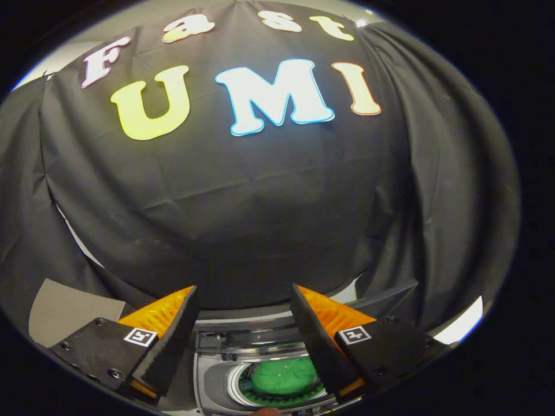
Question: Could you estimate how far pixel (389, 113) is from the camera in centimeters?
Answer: about 61.4 cm

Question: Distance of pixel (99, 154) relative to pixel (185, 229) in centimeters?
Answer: about 52.4 cm

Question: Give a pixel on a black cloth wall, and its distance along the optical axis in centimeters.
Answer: (243, 202), 66.8 cm

